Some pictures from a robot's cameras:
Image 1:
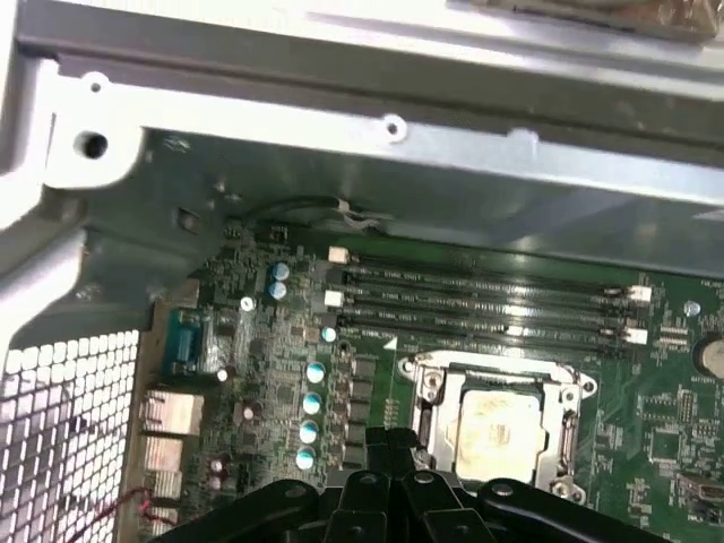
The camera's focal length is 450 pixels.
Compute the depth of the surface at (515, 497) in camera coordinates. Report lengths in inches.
4.2 inches from the camera.
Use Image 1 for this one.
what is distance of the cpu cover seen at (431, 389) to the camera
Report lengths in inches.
About 8.6 inches.
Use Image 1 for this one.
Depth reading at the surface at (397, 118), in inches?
About 3.0 inches from the camera.
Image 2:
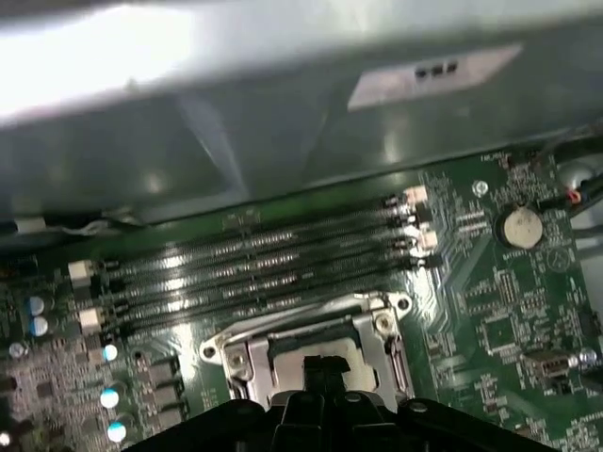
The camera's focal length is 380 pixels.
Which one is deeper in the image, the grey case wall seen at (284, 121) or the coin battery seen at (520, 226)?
Probably the coin battery.
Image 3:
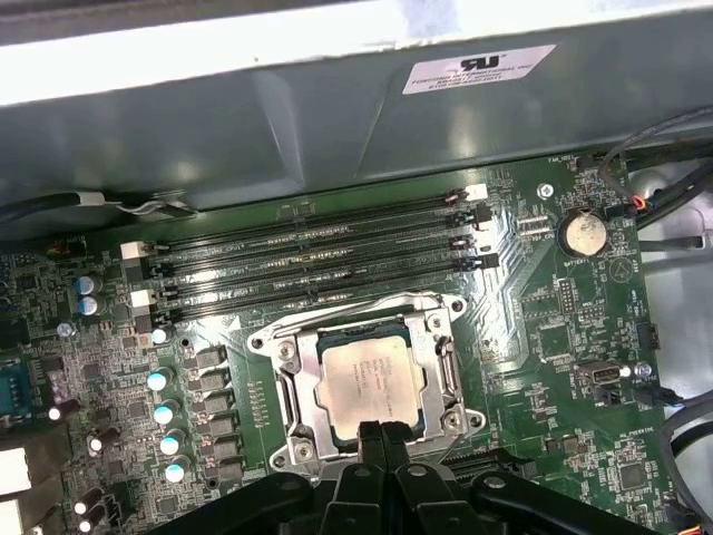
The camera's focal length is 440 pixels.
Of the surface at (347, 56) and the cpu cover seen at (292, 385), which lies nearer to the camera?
I'd say the surface at (347, 56).
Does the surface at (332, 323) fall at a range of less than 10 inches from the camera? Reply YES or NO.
YES
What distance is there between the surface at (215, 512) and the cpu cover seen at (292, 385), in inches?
About 4.1 inches, straight-line.
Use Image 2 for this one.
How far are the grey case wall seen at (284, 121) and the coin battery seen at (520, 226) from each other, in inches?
roughly 5.9 inches
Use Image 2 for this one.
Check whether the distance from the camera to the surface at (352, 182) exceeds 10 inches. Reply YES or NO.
NO
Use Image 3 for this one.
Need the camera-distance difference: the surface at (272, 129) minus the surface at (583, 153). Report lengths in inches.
Estimated -3.7 inches.
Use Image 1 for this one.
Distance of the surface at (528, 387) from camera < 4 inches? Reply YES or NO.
NO
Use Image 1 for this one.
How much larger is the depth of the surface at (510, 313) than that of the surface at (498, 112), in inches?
5.9 inches, approximately.
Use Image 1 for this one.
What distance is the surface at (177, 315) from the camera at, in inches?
Close to 8.4 inches.
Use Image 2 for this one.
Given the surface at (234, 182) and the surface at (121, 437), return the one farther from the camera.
That would be the surface at (121, 437).
